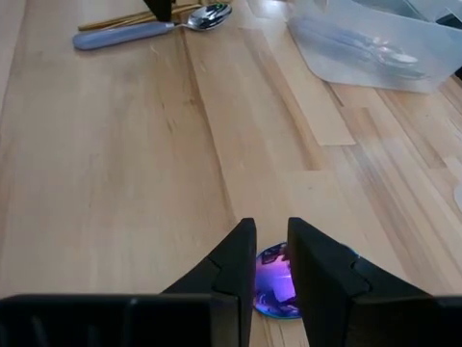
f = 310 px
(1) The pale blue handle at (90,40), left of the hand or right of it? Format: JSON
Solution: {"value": "left"}
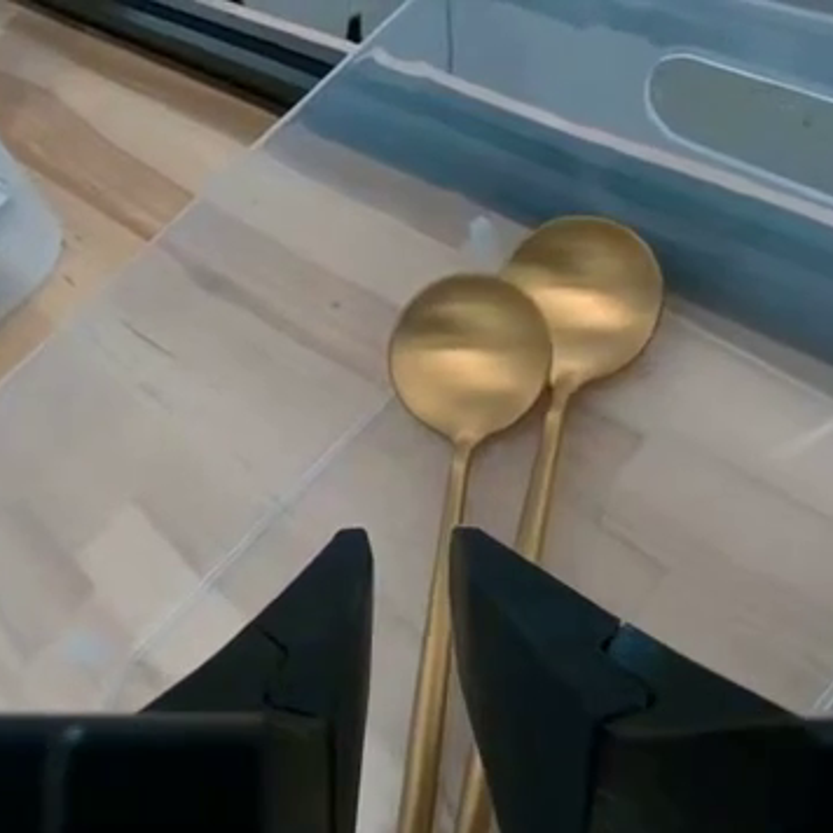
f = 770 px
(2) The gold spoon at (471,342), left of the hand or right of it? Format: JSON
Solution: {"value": "right"}
